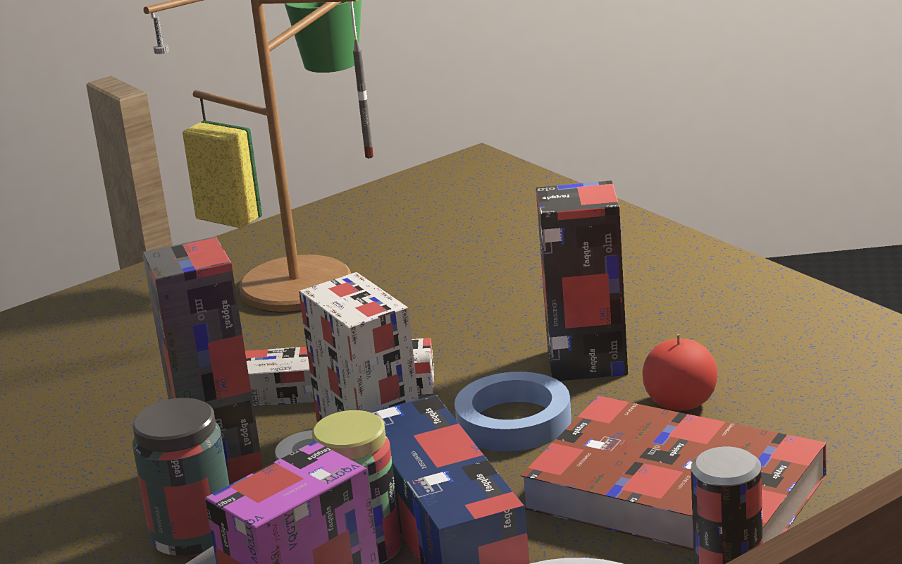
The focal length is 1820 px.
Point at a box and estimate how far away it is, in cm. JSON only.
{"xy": [583, 280], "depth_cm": 174.9}
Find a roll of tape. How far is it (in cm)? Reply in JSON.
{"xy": [519, 428], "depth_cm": 167.3}
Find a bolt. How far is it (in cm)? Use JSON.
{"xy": [160, 46], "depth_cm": 178.0}
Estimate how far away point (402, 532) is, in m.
1.57
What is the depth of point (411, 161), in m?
3.96
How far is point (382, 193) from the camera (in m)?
2.27
